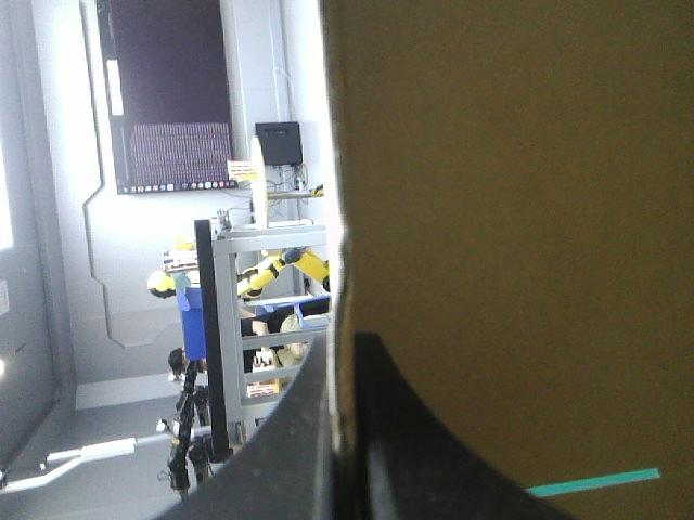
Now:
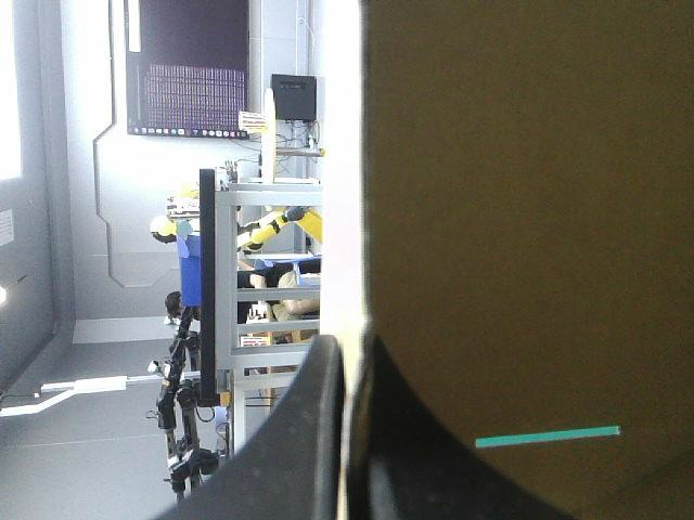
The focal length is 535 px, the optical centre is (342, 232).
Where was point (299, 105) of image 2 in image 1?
[285, 150]
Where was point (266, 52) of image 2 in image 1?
[247, 103]
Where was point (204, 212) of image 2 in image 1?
[203, 263]
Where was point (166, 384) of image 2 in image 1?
[176, 442]
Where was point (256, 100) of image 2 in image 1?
[242, 149]
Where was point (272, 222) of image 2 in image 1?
[270, 267]
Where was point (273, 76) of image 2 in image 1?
[257, 125]
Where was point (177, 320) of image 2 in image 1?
[182, 375]
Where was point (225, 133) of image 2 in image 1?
[214, 184]
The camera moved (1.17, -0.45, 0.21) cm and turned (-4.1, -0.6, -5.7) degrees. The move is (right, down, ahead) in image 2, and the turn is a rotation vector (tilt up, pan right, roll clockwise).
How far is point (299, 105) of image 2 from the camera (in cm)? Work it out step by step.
Same point in image 1: (285, 150)
Lens distortion: small
With the camera's turn undone = (285, 150) rotated by (4.1, 0.6, 5.7) degrees = (300, 105)
Parallax in x = 300 - 299 = 1 px, too small to triangulate
Estimated depth ~ 495.7 cm
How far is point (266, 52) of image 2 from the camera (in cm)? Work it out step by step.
Same point in image 1: (247, 103)
Lens distortion: small
With the camera's turn undone = (247, 103) rotated by (4.1, 0.6, 5.7) degrees = (266, 53)
Parallax in y = 53 - 52 = 1 px, too small to triangulate
Estimated depth ~ 489.8 cm
